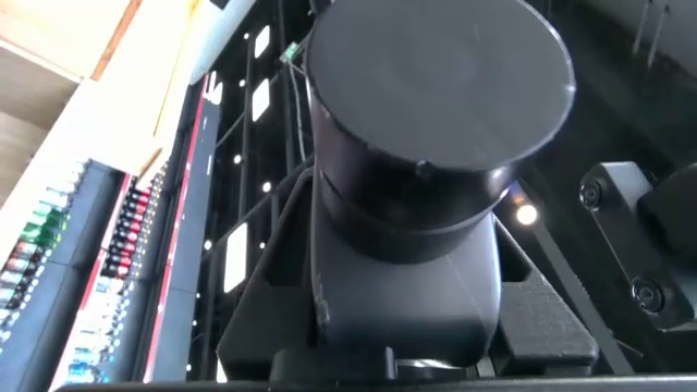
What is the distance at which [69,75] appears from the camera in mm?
655

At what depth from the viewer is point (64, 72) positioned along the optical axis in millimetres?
650

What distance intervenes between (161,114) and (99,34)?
284 mm

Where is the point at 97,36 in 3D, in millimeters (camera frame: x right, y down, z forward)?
(-446, -285, 633)

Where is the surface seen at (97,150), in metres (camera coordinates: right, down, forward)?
(-0.553, -0.098, 0.786)

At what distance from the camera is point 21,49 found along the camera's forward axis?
0.609 metres

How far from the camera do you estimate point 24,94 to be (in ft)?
2.160

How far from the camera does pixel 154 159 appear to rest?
835 millimetres

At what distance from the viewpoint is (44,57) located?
63.4 centimetres

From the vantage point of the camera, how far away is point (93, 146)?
777 mm

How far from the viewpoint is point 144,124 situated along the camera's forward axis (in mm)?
884

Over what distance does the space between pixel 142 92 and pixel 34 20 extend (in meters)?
0.331

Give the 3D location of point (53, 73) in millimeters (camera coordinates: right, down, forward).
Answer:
(-534, -222, 645)

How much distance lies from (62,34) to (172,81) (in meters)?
0.367

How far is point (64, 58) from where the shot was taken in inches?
25.35
